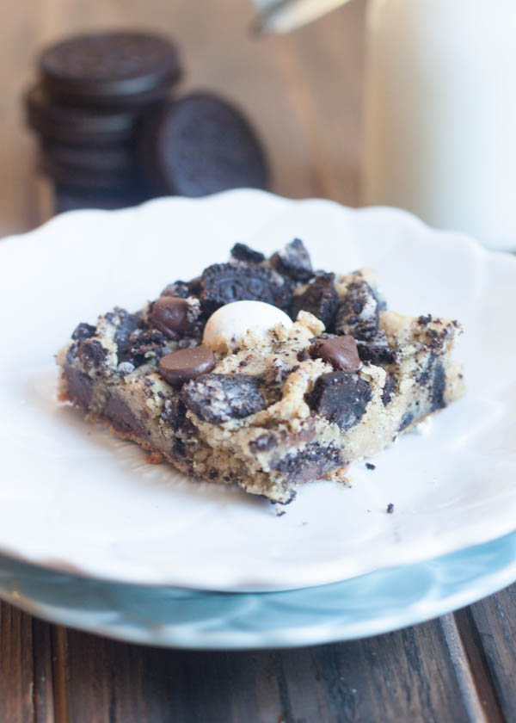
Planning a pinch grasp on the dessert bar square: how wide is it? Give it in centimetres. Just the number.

5.1

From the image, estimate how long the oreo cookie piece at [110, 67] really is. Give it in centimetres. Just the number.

4.4

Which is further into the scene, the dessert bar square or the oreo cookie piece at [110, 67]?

oreo cookie piece

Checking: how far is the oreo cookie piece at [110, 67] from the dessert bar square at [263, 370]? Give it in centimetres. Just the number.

17.4

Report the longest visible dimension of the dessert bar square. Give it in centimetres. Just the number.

8.3

